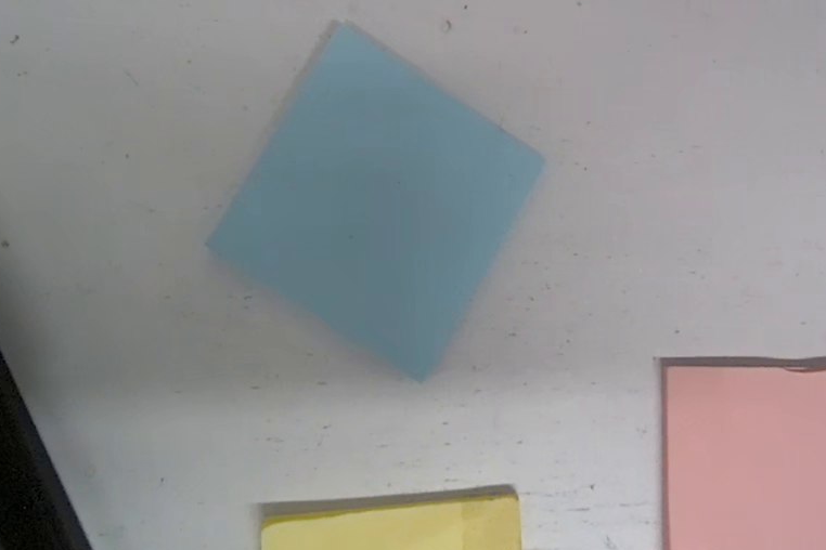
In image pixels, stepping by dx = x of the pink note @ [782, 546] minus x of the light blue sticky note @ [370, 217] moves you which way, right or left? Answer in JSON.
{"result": "right"}
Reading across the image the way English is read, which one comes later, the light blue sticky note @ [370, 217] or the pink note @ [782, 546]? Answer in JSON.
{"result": "the pink note"}
